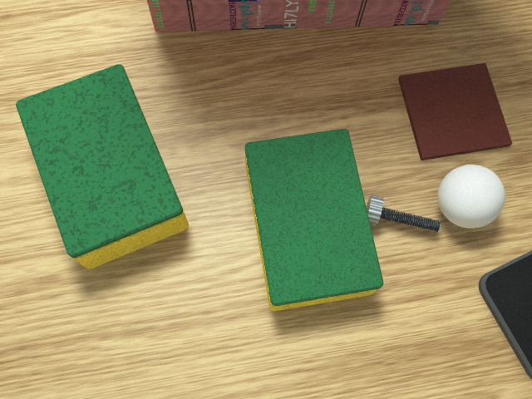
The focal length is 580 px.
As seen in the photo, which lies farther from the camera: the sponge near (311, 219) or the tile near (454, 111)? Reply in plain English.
Ranking the sponge near (311, 219) and the tile near (454, 111) by depth, the farther comes out as the tile.

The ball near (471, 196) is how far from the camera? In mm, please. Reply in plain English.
Looking through the camera, the ball near (471, 196) is about 342 mm away.

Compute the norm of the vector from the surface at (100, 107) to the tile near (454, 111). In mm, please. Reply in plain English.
The distance separating the surface at (100, 107) and the tile near (454, 111) is roughly 234 mm.

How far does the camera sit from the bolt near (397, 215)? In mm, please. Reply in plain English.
The bolt near (397, 215) is at a depth of 364 mm.

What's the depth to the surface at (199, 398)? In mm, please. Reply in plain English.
The surface at (199, 398) appears at a camera distance of 339 mm.

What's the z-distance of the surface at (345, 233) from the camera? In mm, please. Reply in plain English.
Along the camera's viewing axis, the surface at (345, 233) is 340 mm out.

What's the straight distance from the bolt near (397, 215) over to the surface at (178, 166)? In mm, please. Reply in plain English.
The Euclidean distance from the bolt near (397, 215) to the surface at (178, 166) measures 146 mm.

